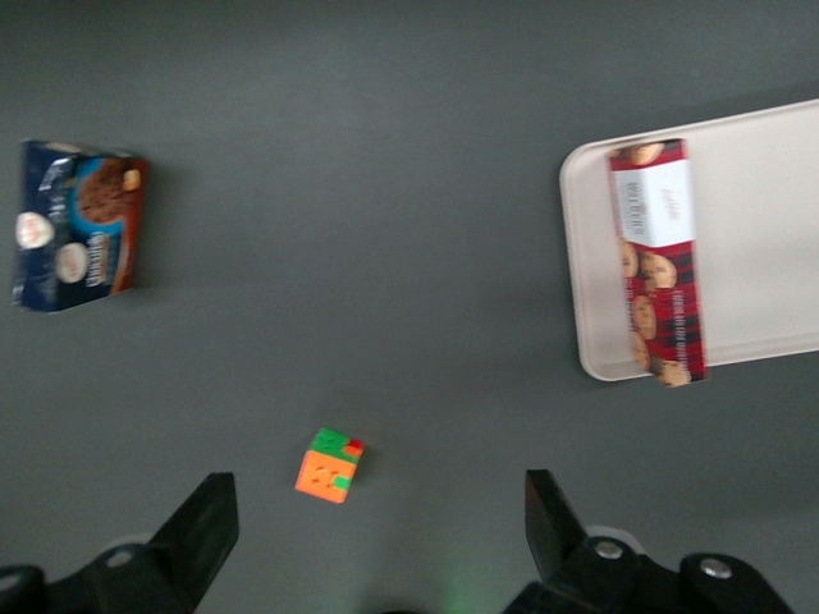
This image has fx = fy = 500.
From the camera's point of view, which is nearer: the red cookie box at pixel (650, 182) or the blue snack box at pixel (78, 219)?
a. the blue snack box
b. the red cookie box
b
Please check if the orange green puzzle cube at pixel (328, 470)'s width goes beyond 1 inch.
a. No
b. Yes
b
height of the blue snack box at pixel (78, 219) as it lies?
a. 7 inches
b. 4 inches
b
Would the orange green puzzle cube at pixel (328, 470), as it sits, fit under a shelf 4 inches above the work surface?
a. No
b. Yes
b
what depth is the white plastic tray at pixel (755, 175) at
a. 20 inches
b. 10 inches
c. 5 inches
a
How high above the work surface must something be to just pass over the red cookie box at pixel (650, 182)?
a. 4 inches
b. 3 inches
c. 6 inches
a
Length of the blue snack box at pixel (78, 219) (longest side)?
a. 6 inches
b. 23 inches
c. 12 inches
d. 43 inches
a
